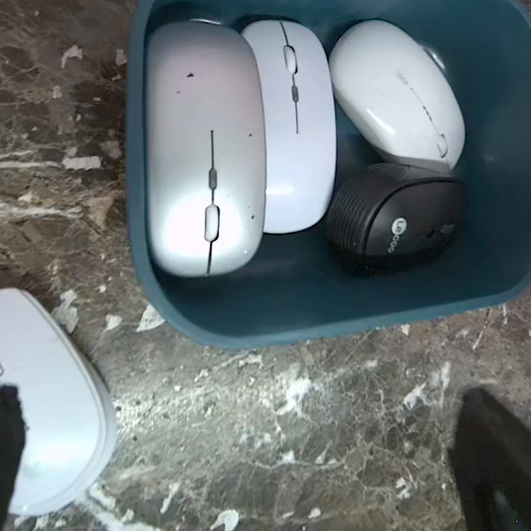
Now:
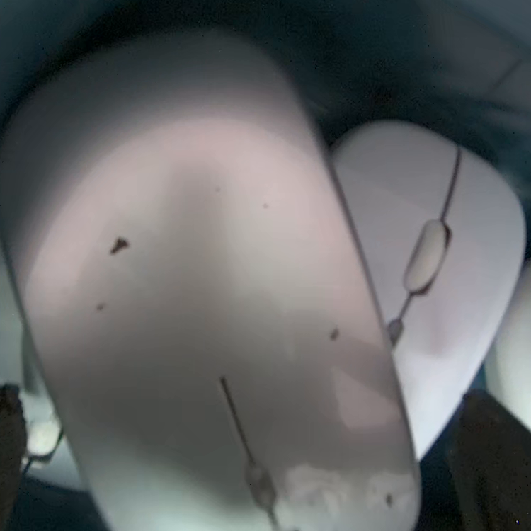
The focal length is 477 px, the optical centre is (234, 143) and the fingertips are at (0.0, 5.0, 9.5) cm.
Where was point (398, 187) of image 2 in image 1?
[267, 40]
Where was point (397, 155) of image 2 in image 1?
[260, 31]
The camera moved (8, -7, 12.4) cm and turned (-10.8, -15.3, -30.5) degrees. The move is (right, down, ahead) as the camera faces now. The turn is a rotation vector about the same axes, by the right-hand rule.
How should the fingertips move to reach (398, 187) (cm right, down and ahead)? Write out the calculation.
In image 1: (267, 40)
Lens distortion: small, but non-square pixels can throw off triangulation
Estimated depth ≈ 10.0 cm
Right of the camera = (x − centre x) × depth / focal length = (398 − 234) × 10.0 / 477 = 3.4 cm
Down from the camera = (y − centre y) × depth / focal length = (187 − 143) × 10.0 / 477 = 0.9 cm
Offset = (right, down, depth) − fingertips = (3.4, 0.9, 10.0) − (0.0, 5.0, 9.5) = (3.4, -4.1, 0.5) cm
Would the fingertips close on that exact spot? no
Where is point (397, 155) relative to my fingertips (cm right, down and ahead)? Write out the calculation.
In image 1: (260, 31)
Lens distortion: small, but non-square pixels can throw off triangulation
Estimated depth ≈ 10.2 cm
Right of the camera = (x − centre x) × depth / focal length = (397 − 234) × 10.2 / 477 = 3.5 cm
Down from the camera = (y − centre y) × depth / focal length = (155 − 143) × 10.2 / 477 = 0.3 cm
Offset = (right, down, depth) − fingertips = (3.5, 0.3, 10.2) − (0.0, 5.0, 9.5) = (3.5, -4.7, 0.7) cm
Would the fingertips close on that exact spot? no
